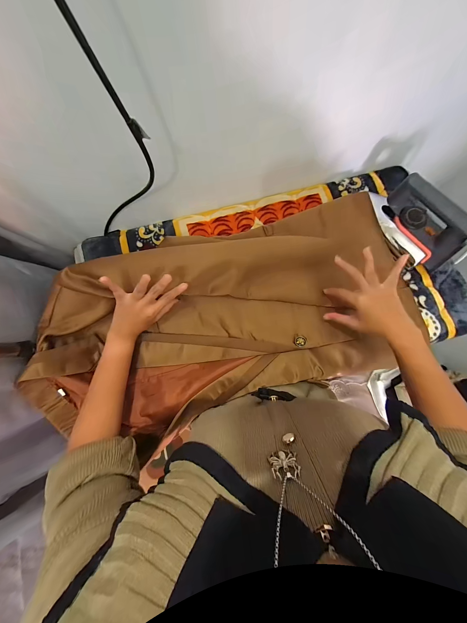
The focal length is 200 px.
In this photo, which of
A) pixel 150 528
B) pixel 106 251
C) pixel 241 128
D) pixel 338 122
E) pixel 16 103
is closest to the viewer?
pixel 150 528

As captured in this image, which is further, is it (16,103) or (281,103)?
(281,103)

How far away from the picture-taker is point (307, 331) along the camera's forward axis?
0.392m

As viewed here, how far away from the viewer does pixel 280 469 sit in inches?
7.36

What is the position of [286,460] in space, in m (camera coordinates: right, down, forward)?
(0.052, 0.146, 0.194)

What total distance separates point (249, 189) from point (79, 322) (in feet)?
1.511

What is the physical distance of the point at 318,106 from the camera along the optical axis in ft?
1.164

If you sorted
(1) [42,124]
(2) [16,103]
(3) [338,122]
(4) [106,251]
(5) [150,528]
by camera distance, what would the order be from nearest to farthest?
1. (5) [150,528]
2. (2) [16,103]
3. (1) [42,124]
4. (3) [338,122]
5. (4) [106,251]

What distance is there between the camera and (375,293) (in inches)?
12.53

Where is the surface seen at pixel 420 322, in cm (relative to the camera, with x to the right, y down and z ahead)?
(37.3, 2.1, 39.5)

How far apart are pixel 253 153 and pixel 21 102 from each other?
370mm

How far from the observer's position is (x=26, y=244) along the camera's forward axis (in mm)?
388

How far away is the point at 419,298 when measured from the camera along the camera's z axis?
409 mm

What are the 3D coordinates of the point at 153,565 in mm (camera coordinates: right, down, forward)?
(-55, 176, 137)

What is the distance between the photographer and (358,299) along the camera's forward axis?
326 millimetres

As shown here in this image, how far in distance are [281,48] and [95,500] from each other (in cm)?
71.5

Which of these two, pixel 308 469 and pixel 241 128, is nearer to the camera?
pixel 308 469

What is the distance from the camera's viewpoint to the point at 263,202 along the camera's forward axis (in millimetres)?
458

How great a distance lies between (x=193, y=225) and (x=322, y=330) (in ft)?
1.163

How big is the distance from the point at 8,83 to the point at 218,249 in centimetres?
33.5

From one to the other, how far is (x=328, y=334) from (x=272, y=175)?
367 mm

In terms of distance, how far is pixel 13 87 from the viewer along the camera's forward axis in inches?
9.99

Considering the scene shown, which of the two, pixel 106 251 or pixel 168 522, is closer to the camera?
pixel 168 522
